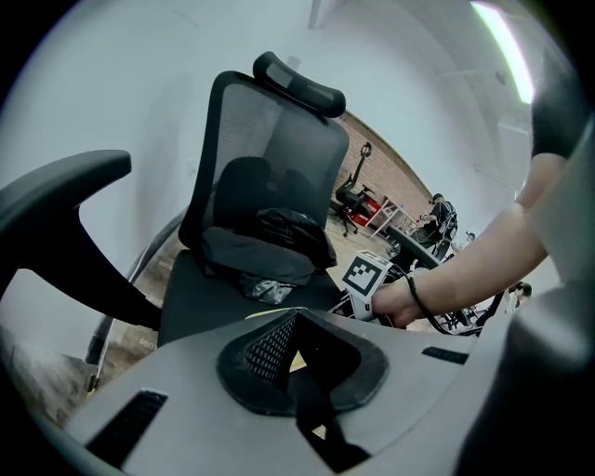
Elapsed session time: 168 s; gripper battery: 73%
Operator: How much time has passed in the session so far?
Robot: The session has been running for 168 seconds.
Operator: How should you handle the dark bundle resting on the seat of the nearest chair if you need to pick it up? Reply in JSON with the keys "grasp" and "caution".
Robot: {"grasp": "pinch a raised fold from above and lift slowly", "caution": "it looks soft and loose, so keep it from snagging on the chair"}
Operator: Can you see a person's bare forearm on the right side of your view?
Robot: Yes, it's visible.
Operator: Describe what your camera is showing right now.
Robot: A wide fisheye view shows a mesh-backed office chair with a dark bundle on its seat, a person's arm reaching in from the right beside a black-and-white square marker, and more chairs and people in the background of a room with white walls.
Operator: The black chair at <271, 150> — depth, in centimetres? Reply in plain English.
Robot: Seen from the camera, the black chair at <271, 150> lies at a depth of 38.5 cm.
